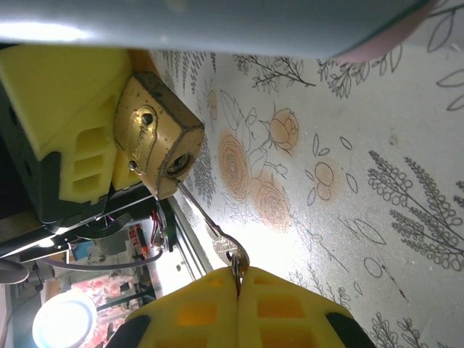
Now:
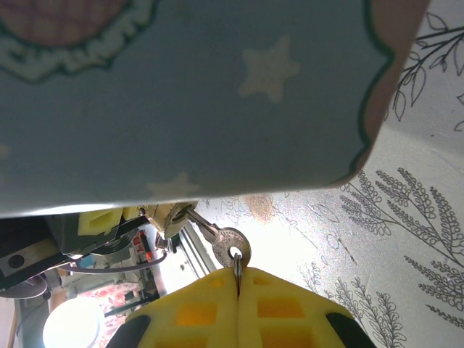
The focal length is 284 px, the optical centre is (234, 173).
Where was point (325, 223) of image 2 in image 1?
[364, 243]
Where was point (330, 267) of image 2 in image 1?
[365, 298]
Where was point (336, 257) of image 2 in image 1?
[376, 287]
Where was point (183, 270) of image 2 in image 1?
[179, 270]
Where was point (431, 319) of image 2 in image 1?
out of view
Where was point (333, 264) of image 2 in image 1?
[371, 295]
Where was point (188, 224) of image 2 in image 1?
[186, 221]
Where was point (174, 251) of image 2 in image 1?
[170, 250]
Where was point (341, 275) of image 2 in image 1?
[381, 310]
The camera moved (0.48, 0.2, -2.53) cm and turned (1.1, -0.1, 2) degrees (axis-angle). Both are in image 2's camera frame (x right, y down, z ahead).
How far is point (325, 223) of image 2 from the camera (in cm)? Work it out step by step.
In image 1: (364, 243)
Lens distortion: small
Corrected for the turn = (364, 243) rotated by (-1.1, 0.1, -2) degrees = (368, 244)
Parallax in x = 368 - 325 = 43 px
Pixels from centre = 368 - 234 = 134 px
Depth = (focal length * move right - pixels from centre * move ahead) / parallax = (284 * 0.48 - 134 * (-2.53)) / 43 = (136.32 - (-339.02)) / 43 = 475.34 / 43 = 11.1 cm
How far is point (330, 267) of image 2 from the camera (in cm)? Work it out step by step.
In image 1: (365, 298)
Lens distortion: small
Corrected for the turn = (365, 298) rotated by (-1.1, 0.1, -2) degrees = (371, 300)
Parallax in x = 371 - 330 = 41 px
Pixels from centre = 371 - 234 = 137 px
Depth = (focal length * move right - pixels from centre * move ahead) / parallax = (284 * 0.48 - 137 * (-2.53)) / 41 = (136.32 - (-346.61)) / 41 = 482.93 / 41 = 11.8 cm
